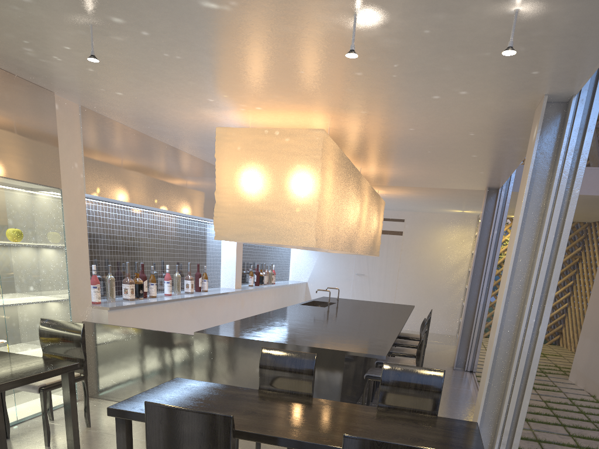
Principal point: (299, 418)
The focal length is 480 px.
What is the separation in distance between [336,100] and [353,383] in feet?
3.67

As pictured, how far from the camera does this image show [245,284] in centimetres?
432

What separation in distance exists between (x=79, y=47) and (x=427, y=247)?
4301 mm

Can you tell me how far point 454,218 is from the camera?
496cm

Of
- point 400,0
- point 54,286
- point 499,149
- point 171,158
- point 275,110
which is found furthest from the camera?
point 171,158

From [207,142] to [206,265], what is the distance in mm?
1125

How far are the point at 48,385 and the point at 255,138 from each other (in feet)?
3.98

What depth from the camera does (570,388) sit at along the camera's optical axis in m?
3.26

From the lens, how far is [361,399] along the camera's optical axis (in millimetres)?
2604

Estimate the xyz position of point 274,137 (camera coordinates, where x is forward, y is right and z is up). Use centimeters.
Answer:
(185, -10, 108)

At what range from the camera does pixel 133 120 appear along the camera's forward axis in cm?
214

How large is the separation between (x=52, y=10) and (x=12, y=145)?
67 cm

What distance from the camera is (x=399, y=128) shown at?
6.38 ft

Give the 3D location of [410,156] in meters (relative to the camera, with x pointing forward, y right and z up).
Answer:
(2.43, 0.56, 1.32)

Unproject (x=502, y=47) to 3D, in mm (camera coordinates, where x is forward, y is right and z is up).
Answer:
(1158, 488, 893)

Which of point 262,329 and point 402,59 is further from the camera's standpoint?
point 262,329

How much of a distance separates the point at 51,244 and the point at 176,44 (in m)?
0.97

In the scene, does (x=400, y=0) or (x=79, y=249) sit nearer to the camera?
(x=400, y=0)

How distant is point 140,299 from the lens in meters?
2.60

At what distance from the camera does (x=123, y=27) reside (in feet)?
3.99

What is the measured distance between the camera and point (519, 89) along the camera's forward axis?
1422 mm

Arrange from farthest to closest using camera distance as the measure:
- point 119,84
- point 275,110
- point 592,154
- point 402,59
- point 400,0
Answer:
point 592,154 → point 275,110 → point 119,84 → point 402,59 → point 400,0
